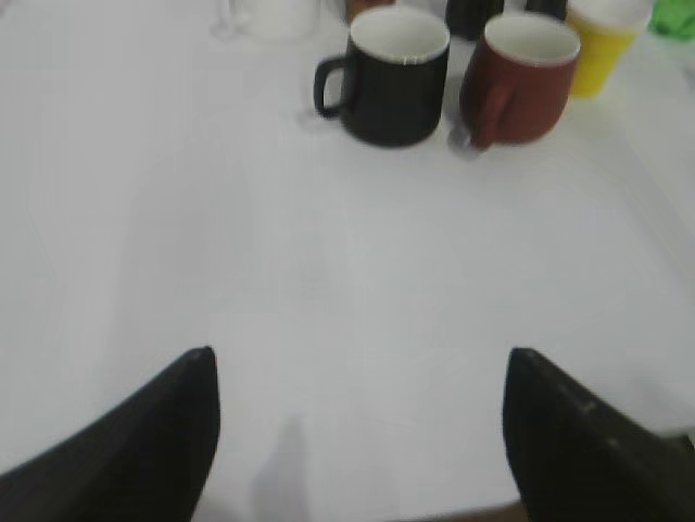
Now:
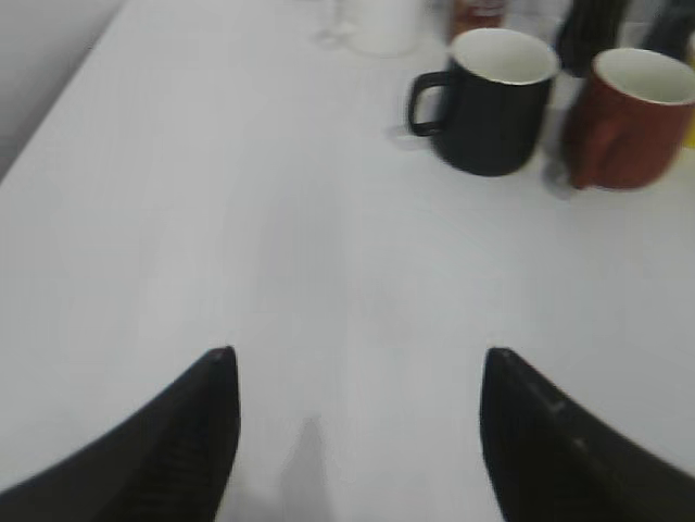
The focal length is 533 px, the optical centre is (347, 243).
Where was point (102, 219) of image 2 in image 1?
[17, 246]
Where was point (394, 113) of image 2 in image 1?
[301, 97]
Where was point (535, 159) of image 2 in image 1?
[440, 126]
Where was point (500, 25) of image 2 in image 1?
[393, 2]
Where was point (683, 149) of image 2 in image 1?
[569, 97]
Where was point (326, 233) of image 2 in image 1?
[253, 226]
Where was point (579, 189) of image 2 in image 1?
[482, 150]
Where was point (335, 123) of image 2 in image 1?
[245, 115]
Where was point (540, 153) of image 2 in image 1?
[443, 120]
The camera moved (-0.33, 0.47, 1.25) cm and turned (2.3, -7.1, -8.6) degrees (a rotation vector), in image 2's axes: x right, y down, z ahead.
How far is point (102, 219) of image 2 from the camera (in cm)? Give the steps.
Match in image 1: (17, 246)
Lens distortion: small
Corrected for the turn = (17, 246) rotated by (-2.3, 7.1, 8.6) degrees = (104, 225)
Disparity in y = 225 − 219 = 6 px, too small to triangulate
Estimated depth ≈ 39.1 cm
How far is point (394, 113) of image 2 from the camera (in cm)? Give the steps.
Match in image 1: (301, 97)
Lens distortion: small
Corrected for the turn = (301, 97) rotated by (-2.3, 7.1, 8.6) degrees = (388, 120)
Disparity in y = 120 − 113 = 7 px, too small to triangulate
Estimated depth ≈ 49.6 cm
